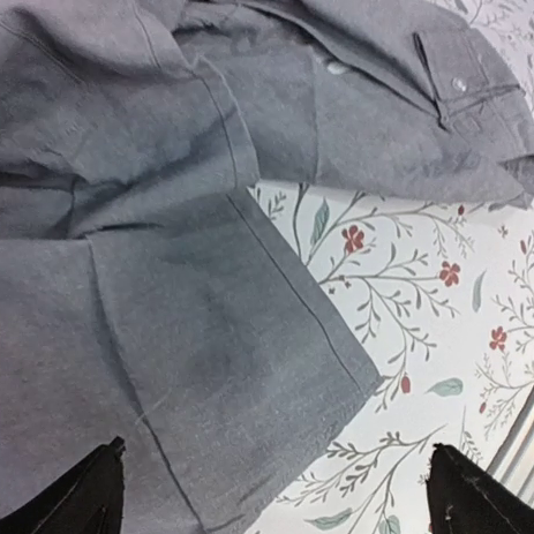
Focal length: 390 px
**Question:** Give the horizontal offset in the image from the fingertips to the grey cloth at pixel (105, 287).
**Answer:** Left by 0.082 m.

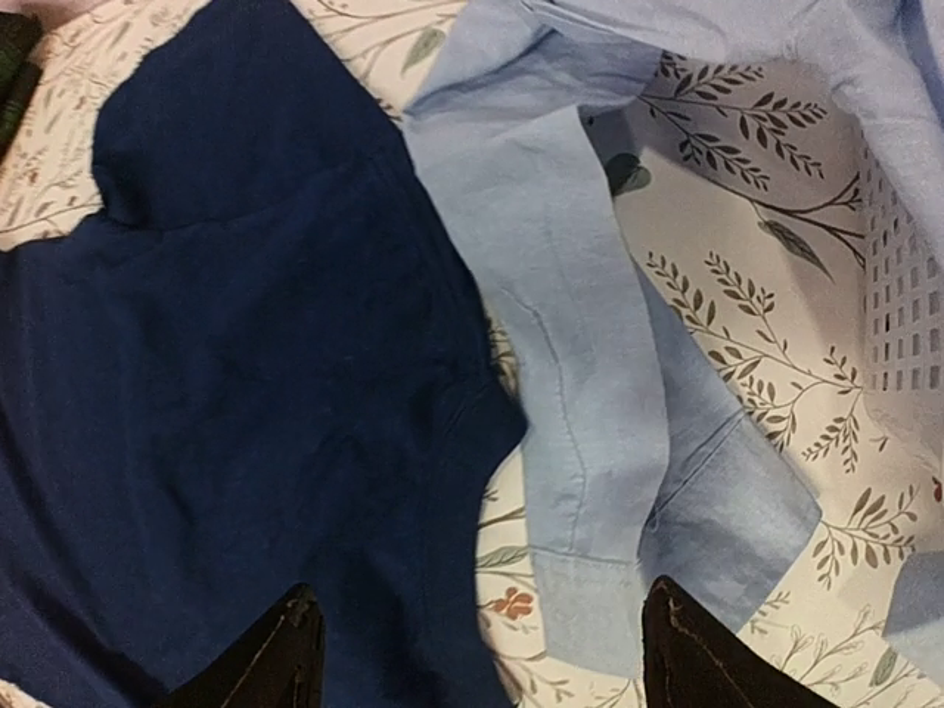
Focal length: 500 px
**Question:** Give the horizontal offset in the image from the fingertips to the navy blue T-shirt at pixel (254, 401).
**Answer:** Left by 0.102 m.

